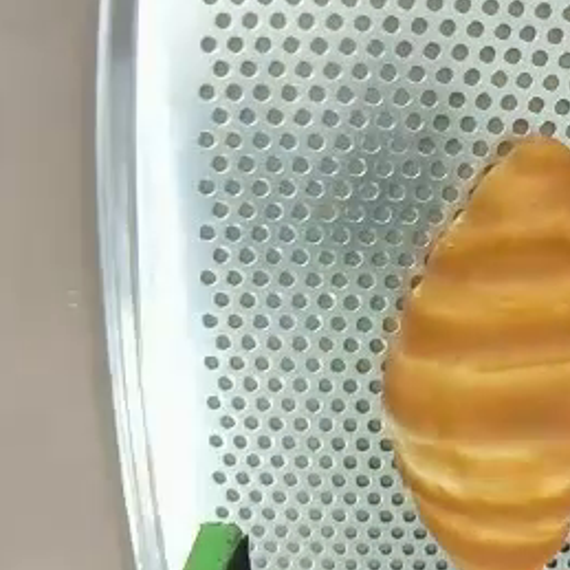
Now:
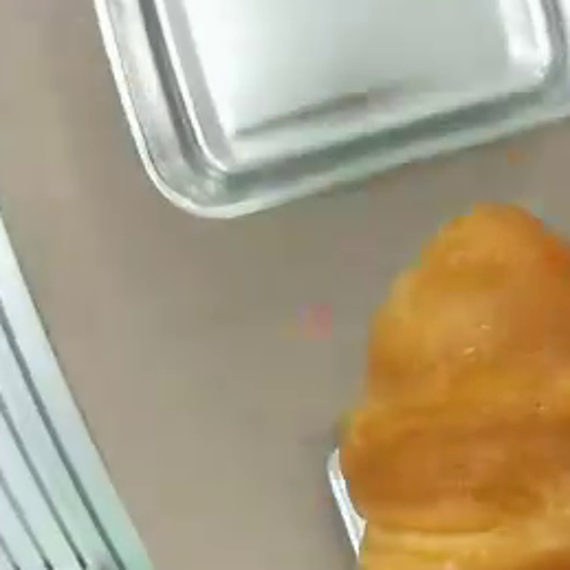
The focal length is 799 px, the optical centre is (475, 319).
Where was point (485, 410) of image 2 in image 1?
moved
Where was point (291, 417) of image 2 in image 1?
out of view
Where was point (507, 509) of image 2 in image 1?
moved
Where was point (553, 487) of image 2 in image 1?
moved
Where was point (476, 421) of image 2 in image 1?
moved
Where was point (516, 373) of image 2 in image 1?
moved
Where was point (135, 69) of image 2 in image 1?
out of view
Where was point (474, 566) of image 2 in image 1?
moved
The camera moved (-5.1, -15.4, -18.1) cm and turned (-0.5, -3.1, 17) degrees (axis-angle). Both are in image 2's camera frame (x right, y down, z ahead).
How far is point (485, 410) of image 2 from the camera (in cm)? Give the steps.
Same point in image 1: it moved, so can't triangulate
Depth ≈ 10.0 cm
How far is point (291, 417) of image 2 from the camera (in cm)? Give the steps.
Same point in image 1: out of view, so can't triangulate
Depth ≈ 38.0 cm
